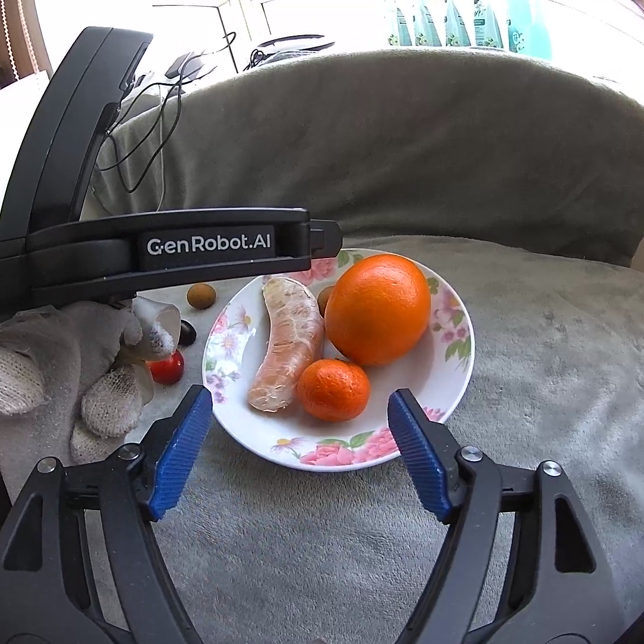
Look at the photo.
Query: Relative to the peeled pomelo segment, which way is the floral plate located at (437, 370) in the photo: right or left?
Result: Right
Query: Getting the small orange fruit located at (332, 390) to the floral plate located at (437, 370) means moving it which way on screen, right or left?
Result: Right
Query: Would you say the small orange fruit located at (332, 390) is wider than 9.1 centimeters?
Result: No
